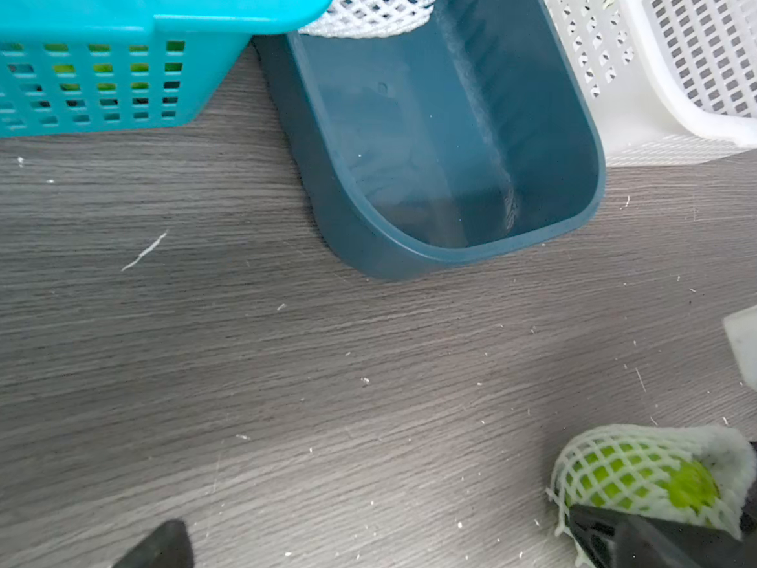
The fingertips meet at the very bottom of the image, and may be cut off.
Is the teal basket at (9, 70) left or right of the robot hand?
left
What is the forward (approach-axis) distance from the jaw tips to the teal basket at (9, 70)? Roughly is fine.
around 8 centimeters
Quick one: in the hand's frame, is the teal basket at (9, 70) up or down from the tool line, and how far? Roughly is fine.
9 centimeters up
